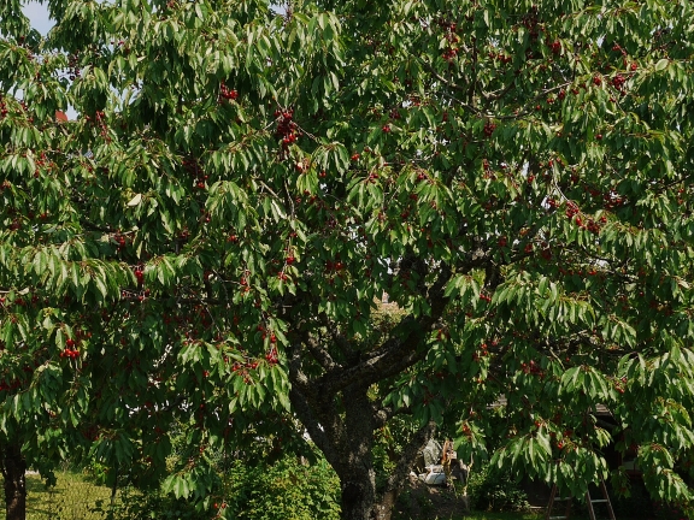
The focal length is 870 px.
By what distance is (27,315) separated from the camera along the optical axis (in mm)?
6979

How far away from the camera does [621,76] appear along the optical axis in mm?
7398

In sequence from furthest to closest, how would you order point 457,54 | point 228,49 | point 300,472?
point 300,472, point 457,54, point 228,49

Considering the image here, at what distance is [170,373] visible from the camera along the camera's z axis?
7.16 m

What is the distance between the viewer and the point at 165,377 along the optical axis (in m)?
7.17

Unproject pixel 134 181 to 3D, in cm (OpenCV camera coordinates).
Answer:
(-166, -62, 674)

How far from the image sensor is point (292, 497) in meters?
15.1

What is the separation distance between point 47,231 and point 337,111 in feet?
9.34

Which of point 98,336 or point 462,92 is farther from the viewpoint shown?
point 462,92

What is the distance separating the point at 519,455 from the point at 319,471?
10.1 metres

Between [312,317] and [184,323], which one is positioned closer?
[184,323]

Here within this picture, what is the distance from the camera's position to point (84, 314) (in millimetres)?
7220

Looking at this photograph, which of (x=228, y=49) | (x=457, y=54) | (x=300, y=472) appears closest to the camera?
(x=228, y=49)

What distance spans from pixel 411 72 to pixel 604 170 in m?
1.92

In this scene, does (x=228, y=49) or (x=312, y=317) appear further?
(x=312, y=317)

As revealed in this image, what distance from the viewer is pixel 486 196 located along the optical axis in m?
7.38

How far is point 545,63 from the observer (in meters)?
7.74

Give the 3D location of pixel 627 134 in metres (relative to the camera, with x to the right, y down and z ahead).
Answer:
(2.23, -1.00, 6.95)

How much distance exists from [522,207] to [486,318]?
3.20ft

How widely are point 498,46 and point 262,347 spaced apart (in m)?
3.81

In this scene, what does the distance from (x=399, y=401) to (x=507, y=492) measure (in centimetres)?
1585

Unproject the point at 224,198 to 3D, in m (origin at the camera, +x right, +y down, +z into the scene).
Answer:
(-0.90, -0.45, 6.32)

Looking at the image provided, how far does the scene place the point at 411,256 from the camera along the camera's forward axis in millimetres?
8653
